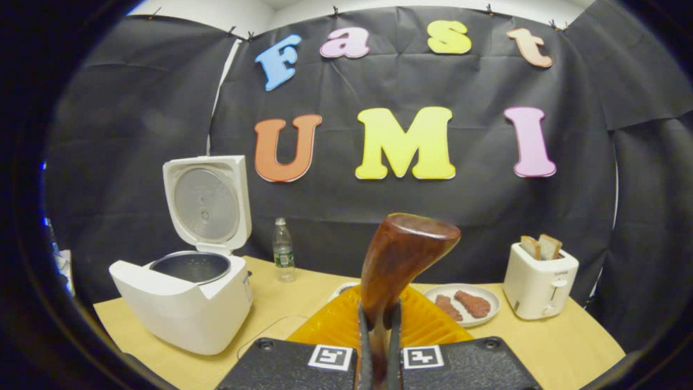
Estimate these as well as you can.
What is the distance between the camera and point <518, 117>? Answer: 59.7 centimetres
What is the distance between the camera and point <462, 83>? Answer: 68.6 centimetres
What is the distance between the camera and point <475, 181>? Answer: 67.1 centimetres
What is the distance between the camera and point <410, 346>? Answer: 6.8 centimetres
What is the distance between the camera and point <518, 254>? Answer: 41.9 centimetres
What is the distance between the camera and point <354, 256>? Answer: 81.6 centimetres
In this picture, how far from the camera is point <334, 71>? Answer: 83.7 centimetres
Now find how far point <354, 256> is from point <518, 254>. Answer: 56.5 centimetres
